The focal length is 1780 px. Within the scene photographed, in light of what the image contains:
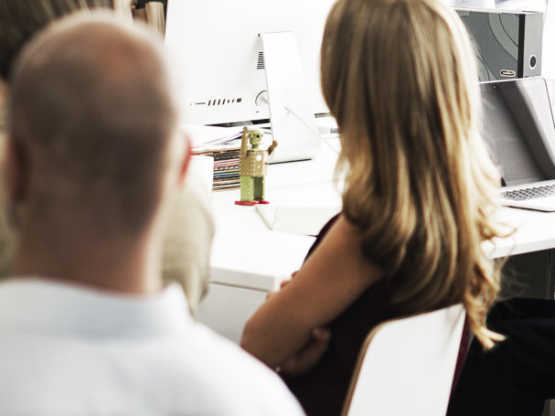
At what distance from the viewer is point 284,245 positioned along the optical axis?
297 cm

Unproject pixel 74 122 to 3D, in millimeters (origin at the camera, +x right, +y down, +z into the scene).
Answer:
(-133, -56, 1167)

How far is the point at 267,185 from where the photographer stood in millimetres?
3617

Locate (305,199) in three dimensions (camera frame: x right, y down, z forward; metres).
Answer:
(0.05, -0.02, 3.44)

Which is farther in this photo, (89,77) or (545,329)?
(545,329)

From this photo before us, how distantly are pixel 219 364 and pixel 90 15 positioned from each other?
0.87ft

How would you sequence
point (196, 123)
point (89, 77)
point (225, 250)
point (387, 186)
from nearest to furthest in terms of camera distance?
point (89, 77)
point (387, 186)
point (225, 250)
point (196, 123)

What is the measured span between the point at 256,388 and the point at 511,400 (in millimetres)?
1869

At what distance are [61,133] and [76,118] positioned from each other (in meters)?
0.01

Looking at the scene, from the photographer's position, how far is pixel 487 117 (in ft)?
11.9

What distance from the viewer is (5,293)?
1191 mm

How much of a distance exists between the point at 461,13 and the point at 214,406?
299 centimetres

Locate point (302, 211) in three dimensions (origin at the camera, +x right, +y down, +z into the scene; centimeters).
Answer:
(4, 1, 321)

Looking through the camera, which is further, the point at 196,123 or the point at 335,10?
the point at 196,123

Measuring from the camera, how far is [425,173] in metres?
2.26

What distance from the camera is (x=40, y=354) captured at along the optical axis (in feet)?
3.84

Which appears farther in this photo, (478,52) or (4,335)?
(478,52)

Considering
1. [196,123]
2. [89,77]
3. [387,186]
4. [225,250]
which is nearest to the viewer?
[89,77]

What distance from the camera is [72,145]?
46.0 inches

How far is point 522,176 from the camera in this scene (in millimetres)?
3668

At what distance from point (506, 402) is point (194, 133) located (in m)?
1.17

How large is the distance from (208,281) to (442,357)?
13.6 inches

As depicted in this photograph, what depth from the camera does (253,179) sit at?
3409 mm
